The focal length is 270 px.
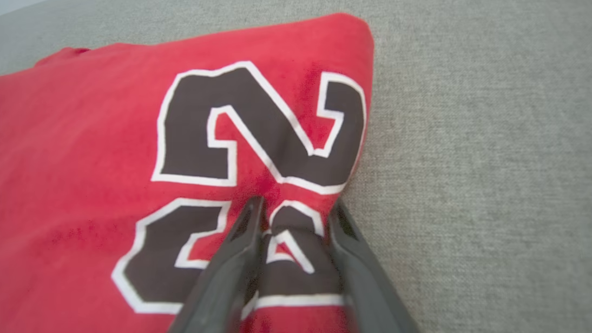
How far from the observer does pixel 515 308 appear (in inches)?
2.86

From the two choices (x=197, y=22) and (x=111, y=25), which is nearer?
(x=197, y=22)

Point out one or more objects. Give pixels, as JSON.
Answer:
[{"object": "jersey", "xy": [65, 197]}]

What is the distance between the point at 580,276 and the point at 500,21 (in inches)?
4.64

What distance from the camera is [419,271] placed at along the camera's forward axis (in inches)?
3.31

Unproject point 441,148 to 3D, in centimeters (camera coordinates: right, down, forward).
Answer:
(5.6, -0.7, 10.2)

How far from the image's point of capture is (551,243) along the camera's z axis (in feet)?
0.256

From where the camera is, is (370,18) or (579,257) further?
(370,18)

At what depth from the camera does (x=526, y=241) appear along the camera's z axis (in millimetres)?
80

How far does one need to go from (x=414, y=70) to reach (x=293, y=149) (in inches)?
2.73

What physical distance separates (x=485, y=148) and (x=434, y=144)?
18 mm

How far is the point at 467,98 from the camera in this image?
0.361ft

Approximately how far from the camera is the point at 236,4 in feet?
0.643

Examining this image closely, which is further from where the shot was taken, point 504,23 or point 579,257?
point 504,23

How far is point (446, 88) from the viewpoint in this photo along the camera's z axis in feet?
0.377

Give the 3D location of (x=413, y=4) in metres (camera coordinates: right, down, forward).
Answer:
(0.063, -0.087, 0.149)

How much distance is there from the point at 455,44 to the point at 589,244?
9.8cm

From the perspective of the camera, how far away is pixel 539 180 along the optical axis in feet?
0.288
